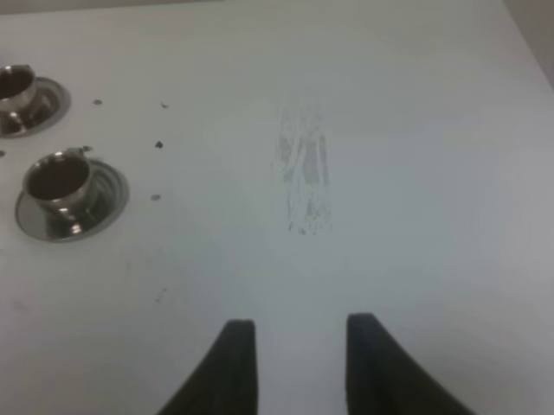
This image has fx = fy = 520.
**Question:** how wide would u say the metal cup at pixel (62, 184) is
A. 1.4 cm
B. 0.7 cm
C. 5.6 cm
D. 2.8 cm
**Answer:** C.

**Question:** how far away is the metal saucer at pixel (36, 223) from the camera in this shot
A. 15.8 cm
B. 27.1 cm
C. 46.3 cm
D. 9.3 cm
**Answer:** C.

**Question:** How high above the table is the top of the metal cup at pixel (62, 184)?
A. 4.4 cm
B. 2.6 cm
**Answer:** A.

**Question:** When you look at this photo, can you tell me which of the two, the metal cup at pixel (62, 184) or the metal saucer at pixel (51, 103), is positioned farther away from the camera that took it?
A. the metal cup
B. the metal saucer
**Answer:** B.

